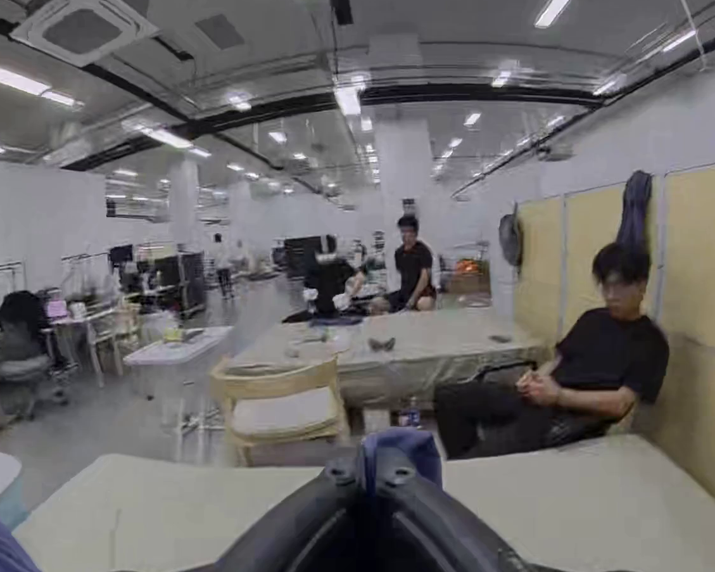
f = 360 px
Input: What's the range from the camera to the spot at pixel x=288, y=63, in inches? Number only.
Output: 243.8
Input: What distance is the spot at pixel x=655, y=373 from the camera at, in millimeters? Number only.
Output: 923
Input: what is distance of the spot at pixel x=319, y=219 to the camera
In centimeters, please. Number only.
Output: 789.5
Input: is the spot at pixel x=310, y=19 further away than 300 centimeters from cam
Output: yep
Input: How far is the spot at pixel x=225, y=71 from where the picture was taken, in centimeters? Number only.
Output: 634.1
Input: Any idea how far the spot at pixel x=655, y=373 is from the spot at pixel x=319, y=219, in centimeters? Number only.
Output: 743.2
